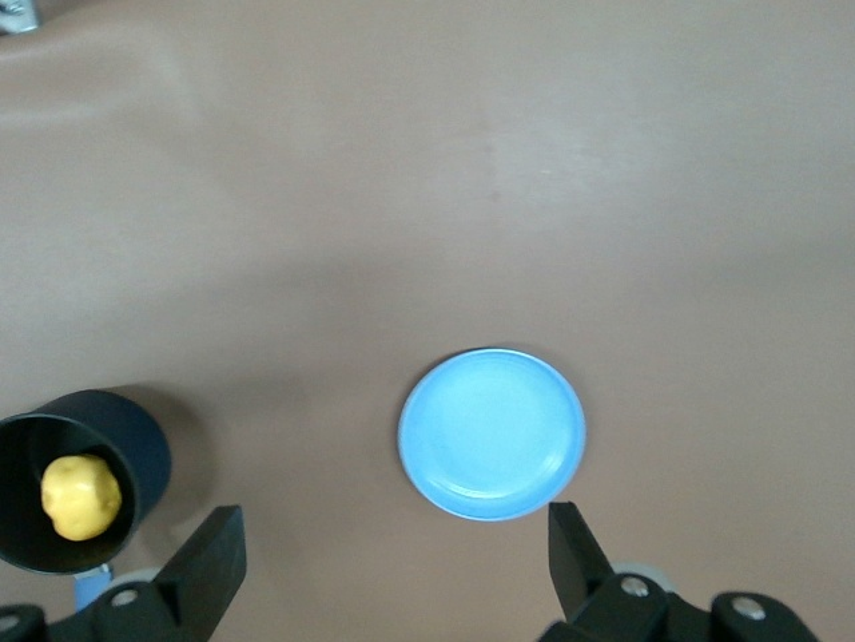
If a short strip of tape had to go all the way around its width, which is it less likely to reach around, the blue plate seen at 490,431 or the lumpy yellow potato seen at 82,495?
The blue plate.
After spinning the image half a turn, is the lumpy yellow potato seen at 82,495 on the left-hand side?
No.
